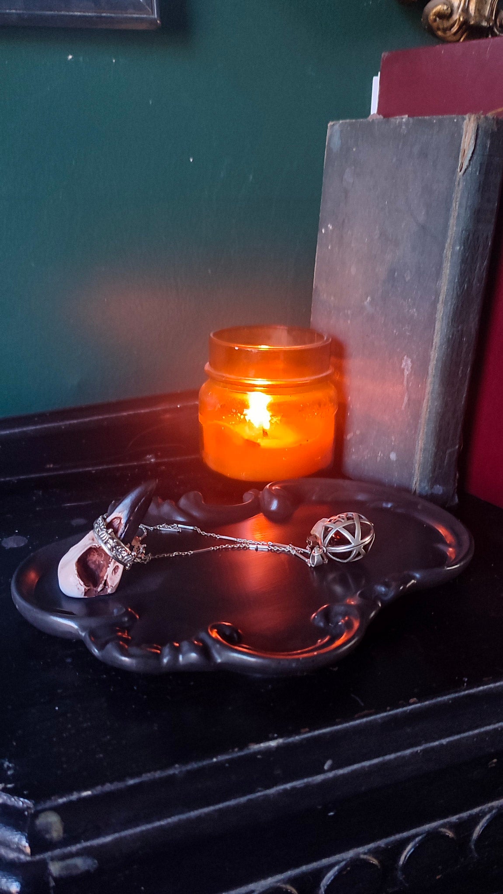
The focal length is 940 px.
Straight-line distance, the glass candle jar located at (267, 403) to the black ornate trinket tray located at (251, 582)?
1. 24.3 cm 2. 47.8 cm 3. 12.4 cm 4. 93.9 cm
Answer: 3
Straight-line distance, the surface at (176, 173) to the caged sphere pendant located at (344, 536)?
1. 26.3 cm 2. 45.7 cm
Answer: 1
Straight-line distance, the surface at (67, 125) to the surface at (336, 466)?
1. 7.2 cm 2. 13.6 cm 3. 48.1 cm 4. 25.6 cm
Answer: 4
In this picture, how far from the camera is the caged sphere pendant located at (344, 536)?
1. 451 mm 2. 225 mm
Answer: 1
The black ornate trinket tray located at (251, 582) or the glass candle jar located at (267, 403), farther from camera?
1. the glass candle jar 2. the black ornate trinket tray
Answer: 1
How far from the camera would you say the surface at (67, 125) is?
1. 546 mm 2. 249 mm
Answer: 1
